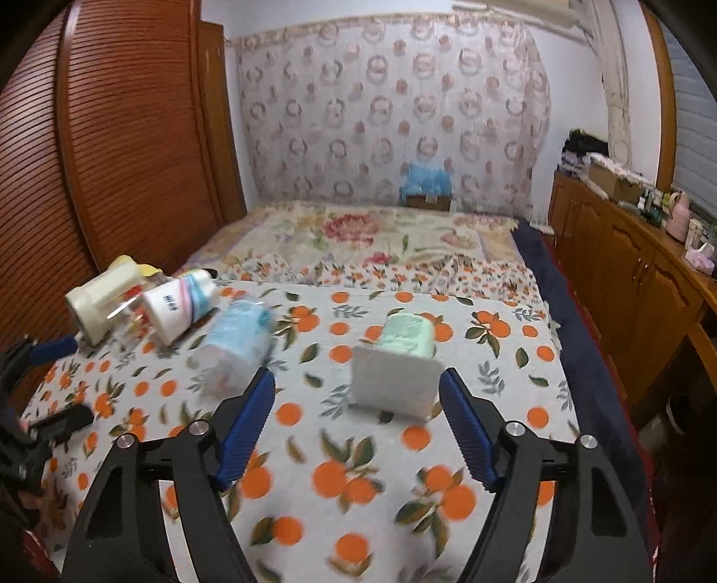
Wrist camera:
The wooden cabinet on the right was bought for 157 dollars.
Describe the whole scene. A white cloth printed with orange fruit and leaves fills the foreground, with cup-like containers on the left and a white item with a pale green top near the middle. Gripper fingers with blue pads reach in from the bottom, and another dark device shows at the left edge. Behind are a floral-covered surface, a pale patterned curtain, brown slatted doors on the left and wooden cabinets on the right.
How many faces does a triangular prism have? Five faces
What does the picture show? A black and blue gripper reaches over a fruit-patterned cloth with several containers on it, in a room with a patterned curtain.
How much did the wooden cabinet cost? 157 dollars
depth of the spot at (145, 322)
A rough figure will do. 280 mm
